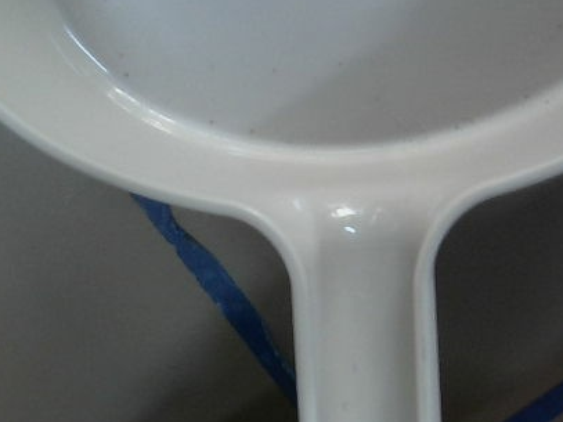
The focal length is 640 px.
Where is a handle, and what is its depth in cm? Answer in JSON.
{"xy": [361, 274], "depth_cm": 14.3}
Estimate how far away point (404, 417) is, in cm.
13.9
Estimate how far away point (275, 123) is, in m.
0.184
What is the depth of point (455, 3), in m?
0.177
